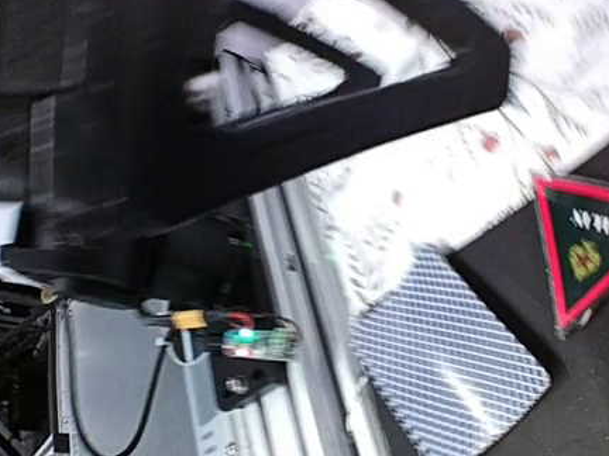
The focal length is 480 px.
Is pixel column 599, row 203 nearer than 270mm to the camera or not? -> Yes.
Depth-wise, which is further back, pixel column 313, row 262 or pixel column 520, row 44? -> Pixel column 313, row 262.
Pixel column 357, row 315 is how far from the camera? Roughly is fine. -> Approximately 241mm.
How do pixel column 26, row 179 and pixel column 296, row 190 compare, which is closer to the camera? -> Pixel column 26, row 179.
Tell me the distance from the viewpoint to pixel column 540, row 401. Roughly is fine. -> Approximately 160mm.
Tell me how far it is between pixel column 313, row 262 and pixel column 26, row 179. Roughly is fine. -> Approximately 248mm.
